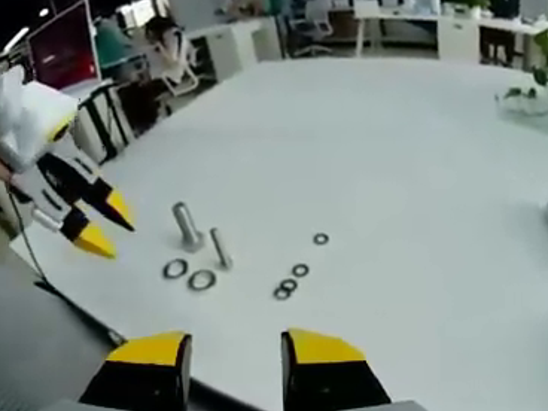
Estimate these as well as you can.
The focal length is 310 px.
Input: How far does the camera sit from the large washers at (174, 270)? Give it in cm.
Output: 38.9 cm.
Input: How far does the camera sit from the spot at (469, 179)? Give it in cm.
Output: 43.2 cm.
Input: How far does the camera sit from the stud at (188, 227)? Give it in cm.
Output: 39.6 cm.
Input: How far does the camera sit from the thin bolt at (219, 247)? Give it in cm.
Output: 36.6 cm.
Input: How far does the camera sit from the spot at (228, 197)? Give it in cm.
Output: 50.0 cm.
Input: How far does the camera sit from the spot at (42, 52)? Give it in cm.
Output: 70.6 cm.
